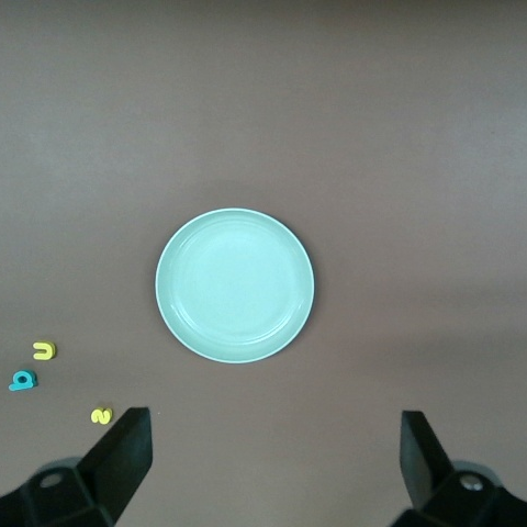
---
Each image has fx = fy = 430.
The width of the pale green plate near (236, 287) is eight inches.
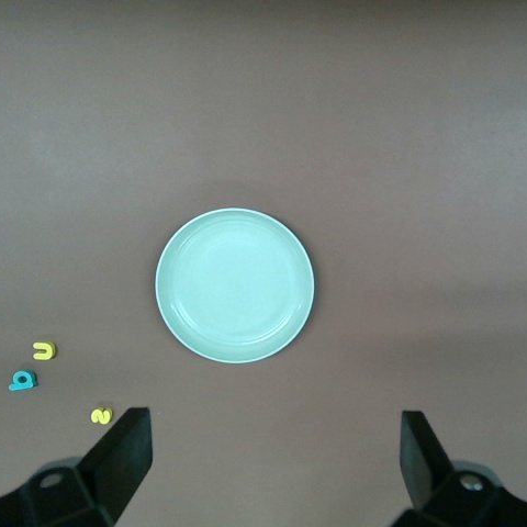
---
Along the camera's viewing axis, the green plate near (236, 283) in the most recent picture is twenty-two inches out.
